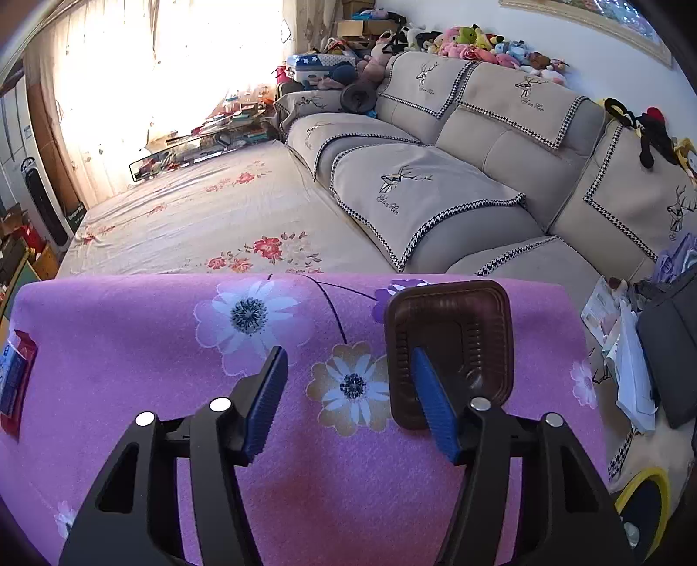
Question: Depth estimate for the sofa at column 479, row 183, please.
a) 0.82 m b) 8.52 m c) 1.79 m d) 3.91 m
Answer: a) 0.82 m

Question: please estimate depth for the brown plastic tray at column 454, row 339
a) 0.12 m b) 0.38 m c) 0.21 m d) 0.68 m
Answer: a) 0.12 m

Question: Please tell me the depth of pixel column 218, row 183 as seen from the camera.
a) 2.78 m b) 5.48 m c) 1.41 m
Answer: c) 1.41 m

Question: Verify: pixel column 423, row 433 has smaller depth from the camera than pixel column 303, row 75.
a) Yes b) No
Answer: a) Yes

